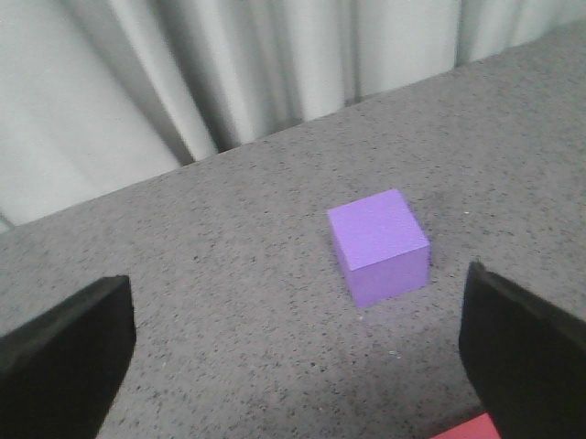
> Let me know how far beyond the spot at pixel x=436, y=322 the spot at pixel x=365, y=26 sits along the viewing direction. Give it in centimeters. Leave out the unit.
16.6
> Let me know how far beyond the spot at pixel x=476, y=223 the spot at pixel x=190, y=110 sits along the viewing direction. Give it in centimeters. Leave out the unit.
9.1
> Let me know how far beyond the spot at pixel x=6, y=349 the spot at pixel x=385, y=264 sits along the viewing direction. Give it in centimeters. Leave out the unit.
26.5
> the depth at the spot at pixel x=385, y=31? Give it in centimeters. Leave out the unit.
50.1
